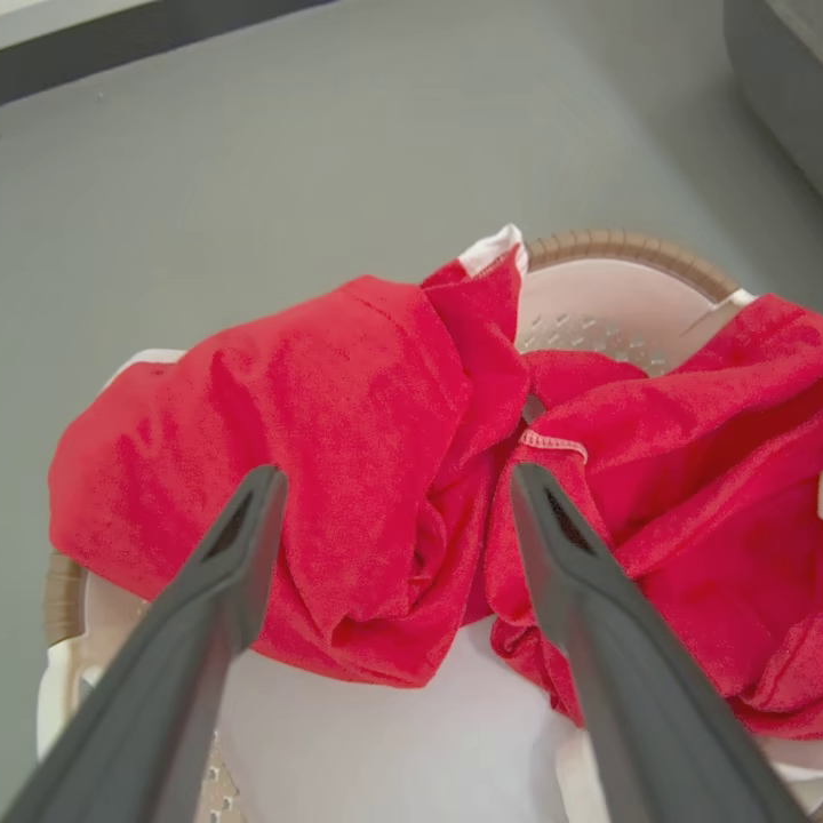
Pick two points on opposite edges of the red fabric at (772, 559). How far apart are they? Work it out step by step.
Real size ≈ 14.8 cm
Edge pixels: (723, 331), (811, 736)
Apparent size = √((811 - 723)² + (736 - 331)²) = 414 px
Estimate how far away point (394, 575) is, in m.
0.198
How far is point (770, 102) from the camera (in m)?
0.386
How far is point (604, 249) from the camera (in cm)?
23.8
